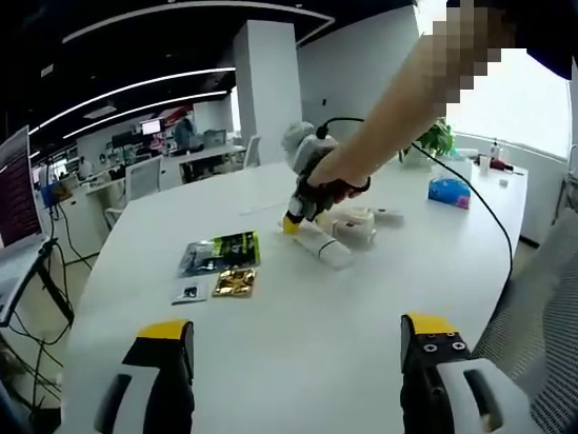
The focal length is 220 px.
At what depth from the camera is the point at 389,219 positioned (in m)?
0.458

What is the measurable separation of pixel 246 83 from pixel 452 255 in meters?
3.158

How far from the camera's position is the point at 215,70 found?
428.8cm

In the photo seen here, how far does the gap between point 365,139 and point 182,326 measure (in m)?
0.259

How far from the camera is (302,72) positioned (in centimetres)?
367.9

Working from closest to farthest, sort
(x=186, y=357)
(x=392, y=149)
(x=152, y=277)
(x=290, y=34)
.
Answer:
(x=186, y=357) < (x=392, y=149) < (x=152, y=277) < (x=290, y=34)

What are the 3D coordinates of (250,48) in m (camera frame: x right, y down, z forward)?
(-0.551, -2.253, 2.342)

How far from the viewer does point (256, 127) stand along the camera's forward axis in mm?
2797

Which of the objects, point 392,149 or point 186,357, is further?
point 392,149

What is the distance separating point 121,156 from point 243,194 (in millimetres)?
5433

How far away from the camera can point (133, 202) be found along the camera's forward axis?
0.883 metres

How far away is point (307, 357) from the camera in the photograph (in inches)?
8.26

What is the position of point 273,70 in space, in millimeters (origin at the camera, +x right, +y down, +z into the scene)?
(-237, -2016, 2583)

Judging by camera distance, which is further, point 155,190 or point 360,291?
point 155,190

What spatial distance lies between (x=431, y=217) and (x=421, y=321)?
47.7 cm

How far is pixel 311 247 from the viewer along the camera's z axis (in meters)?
0.384

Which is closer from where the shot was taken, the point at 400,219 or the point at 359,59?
the point at 400,219

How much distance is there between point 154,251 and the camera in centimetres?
45.5

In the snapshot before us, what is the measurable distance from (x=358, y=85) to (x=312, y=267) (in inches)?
127.77

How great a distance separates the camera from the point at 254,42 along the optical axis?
232.3 cm

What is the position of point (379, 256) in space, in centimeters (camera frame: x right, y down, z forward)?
(15.8, 6.9, 36.4)

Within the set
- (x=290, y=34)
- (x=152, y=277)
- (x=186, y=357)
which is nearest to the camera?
(x=186, y=357)

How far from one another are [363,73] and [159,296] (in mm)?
3379
